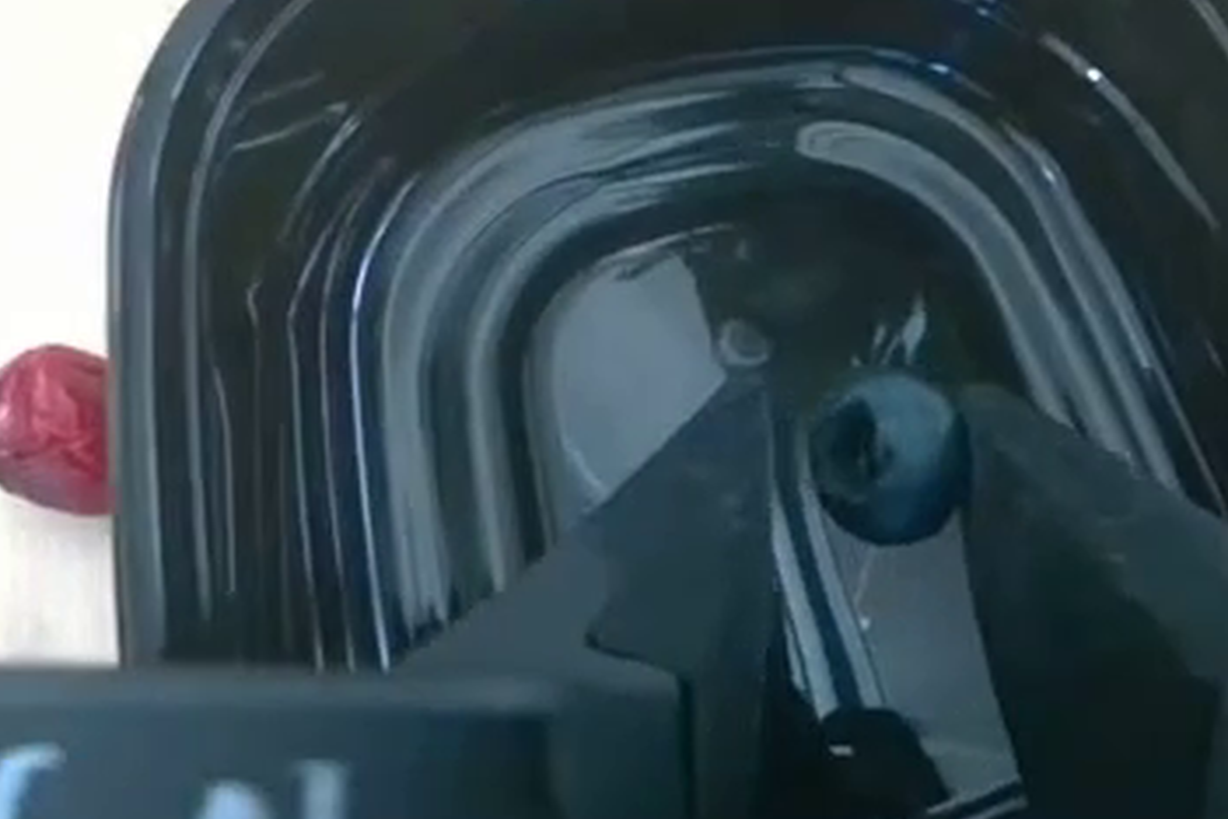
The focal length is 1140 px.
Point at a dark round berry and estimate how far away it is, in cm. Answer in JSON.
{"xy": [890, 456], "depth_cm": 9.6}
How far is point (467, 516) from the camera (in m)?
0.16
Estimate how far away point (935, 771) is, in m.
0.15
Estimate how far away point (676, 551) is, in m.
0.07
